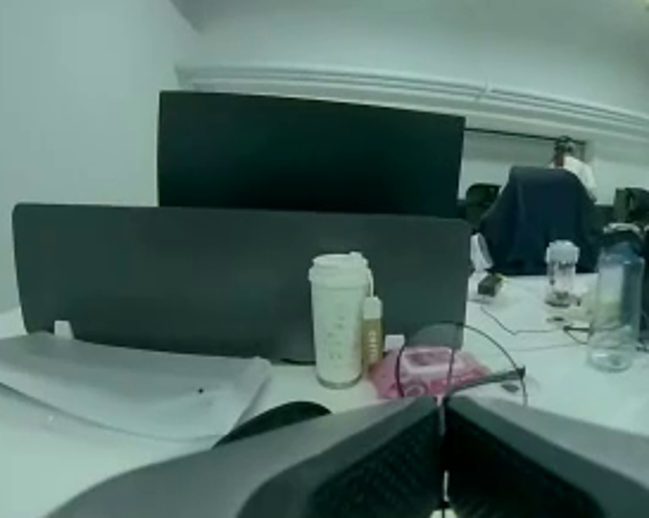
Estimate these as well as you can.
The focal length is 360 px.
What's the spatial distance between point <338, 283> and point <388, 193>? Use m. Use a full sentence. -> A string stretched from point <338, 283> to point <388, 193> would measure 0.294 meters.
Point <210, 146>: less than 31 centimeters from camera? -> No
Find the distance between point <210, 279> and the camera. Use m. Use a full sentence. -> From the lens, point <210, 279> is about 0.586 meters away.
